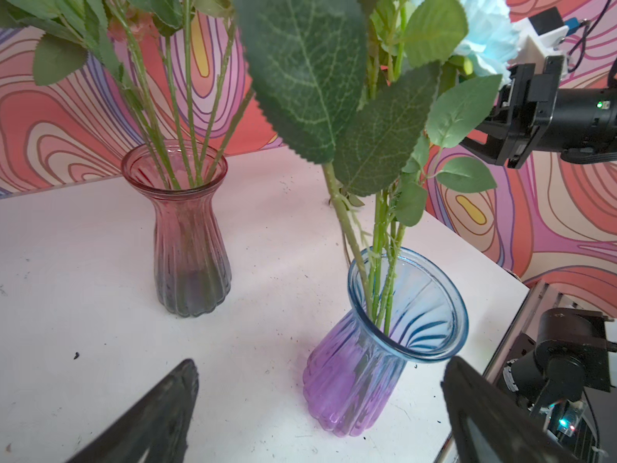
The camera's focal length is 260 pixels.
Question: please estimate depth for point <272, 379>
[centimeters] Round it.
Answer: Maybe 35 cm.

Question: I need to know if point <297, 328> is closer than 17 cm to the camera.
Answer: Nope

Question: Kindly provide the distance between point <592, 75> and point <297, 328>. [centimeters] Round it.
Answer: They're about 66 cm apart.

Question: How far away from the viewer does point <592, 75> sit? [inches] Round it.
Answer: It's 17 in away.

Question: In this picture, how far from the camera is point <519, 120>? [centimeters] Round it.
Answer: Depth: 24 cm.

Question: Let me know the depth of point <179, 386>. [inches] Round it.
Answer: I'd estimate 3 in.

